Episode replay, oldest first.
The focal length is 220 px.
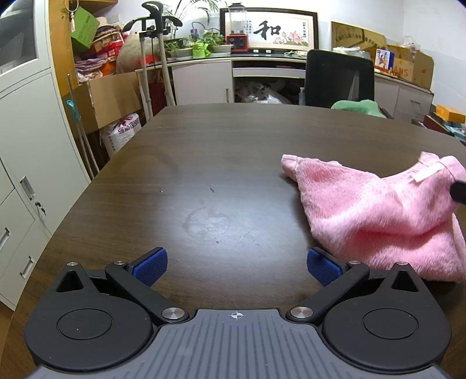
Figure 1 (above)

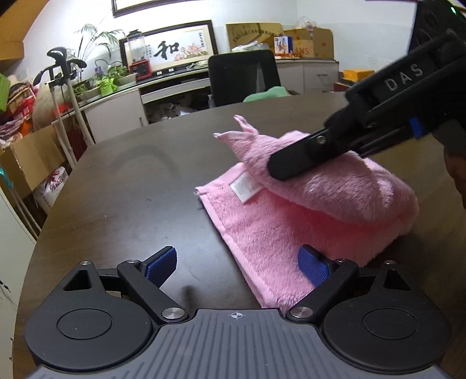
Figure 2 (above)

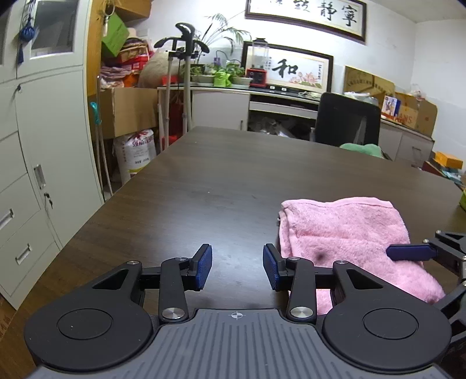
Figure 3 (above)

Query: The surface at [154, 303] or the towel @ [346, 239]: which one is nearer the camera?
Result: The surface at [154, 303]
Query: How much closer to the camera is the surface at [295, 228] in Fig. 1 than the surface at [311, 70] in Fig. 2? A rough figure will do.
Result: 1349 mm
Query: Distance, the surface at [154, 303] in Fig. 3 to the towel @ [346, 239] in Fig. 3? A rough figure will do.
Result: 188 mm
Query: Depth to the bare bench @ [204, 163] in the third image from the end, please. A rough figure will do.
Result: 299 mm
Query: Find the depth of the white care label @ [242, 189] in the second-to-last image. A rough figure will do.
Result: 218 mm
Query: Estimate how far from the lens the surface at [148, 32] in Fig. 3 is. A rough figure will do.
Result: 1691 mm
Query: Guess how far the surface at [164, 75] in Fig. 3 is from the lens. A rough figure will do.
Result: 1547 mm
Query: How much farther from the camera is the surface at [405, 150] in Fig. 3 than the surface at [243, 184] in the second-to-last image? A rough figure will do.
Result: 1197 mm
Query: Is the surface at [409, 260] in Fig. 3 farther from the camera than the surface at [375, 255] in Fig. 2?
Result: Yes
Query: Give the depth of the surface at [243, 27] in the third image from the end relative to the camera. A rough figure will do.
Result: 1375 mm
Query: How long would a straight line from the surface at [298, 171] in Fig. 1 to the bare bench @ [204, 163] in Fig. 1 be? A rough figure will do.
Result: 134 mm
